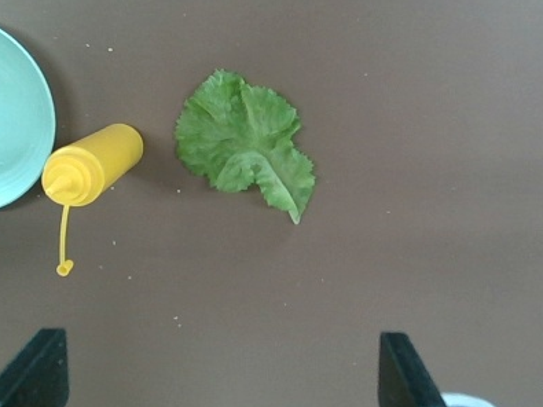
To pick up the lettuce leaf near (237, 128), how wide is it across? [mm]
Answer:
Approximately 144 millimetres
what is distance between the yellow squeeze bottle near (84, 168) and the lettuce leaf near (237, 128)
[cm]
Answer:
Approximately 18 centimetres
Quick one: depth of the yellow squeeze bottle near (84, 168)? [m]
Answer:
Approximately 0.40 metres
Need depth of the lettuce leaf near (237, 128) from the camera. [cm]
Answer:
Approximately 53 centimetres
